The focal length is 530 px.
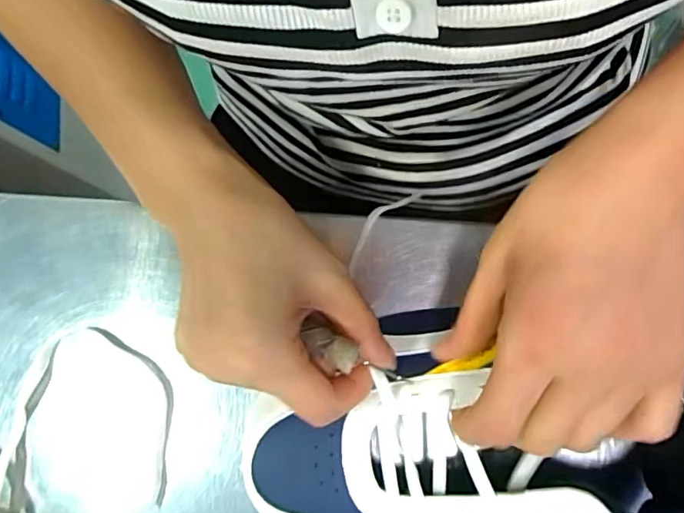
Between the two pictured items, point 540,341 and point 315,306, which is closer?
point 540,341

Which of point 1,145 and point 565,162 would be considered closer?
point 565,162

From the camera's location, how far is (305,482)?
26.6 centimetres

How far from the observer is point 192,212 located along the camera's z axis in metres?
0.24

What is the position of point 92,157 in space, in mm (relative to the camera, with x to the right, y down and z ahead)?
(-414, -169, 936)

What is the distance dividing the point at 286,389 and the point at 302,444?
58 mm

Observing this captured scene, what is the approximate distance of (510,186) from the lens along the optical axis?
367 millimetres

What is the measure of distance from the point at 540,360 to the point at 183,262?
16.3 centimetres

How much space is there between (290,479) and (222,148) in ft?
0.53

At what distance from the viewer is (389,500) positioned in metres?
0.25

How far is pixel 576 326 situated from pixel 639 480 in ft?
0.51

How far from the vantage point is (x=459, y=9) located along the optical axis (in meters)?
0.16

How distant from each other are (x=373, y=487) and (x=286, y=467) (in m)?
0.04

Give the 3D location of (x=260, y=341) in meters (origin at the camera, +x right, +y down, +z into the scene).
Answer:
(-0.031, 0.034, 0.219)

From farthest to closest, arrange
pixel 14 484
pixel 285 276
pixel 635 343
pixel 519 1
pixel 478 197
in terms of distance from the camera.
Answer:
1. pixel 478 197
2. pixel 14 484
3. pixel 285 276
4. pixel 635 343
5. pixel 519 1

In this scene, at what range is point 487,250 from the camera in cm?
22.3

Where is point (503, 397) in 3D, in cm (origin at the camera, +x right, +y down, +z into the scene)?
(6.1, 5.2, 19.2)

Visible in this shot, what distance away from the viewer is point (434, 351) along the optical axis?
0.827 ft

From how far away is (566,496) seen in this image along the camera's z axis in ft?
0.69

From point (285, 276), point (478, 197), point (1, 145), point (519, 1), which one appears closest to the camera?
point (519, 1)

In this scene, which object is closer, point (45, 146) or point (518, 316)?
point (518, 316)

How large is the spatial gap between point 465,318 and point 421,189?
14.8cm

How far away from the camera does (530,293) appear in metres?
0.19
